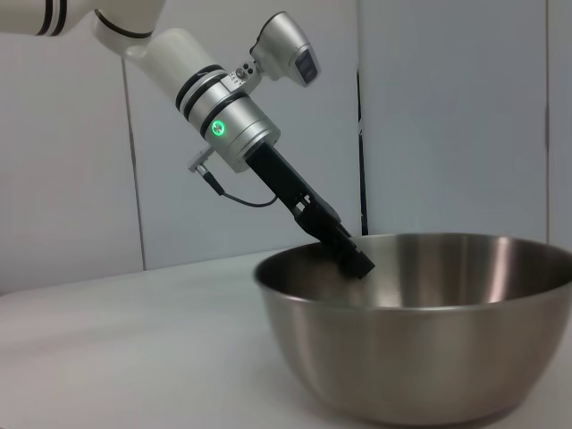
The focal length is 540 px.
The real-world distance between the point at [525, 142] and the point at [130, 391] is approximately 51.4 cm.
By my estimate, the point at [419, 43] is 76.8 cm from the camera.
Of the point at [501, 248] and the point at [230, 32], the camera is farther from the point at [230, 32].
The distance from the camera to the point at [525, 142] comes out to 64.9 cm.
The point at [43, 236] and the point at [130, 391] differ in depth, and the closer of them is the point at [130, 391].
